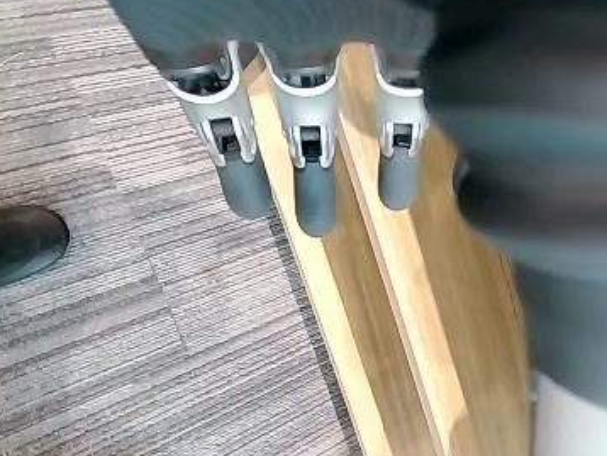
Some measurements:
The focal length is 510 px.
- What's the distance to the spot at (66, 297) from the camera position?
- About 51.3 centimetres
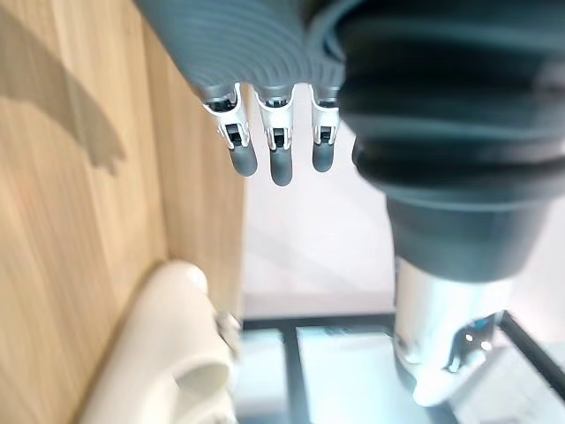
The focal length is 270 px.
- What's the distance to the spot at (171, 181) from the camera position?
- About 19.0 centimetres
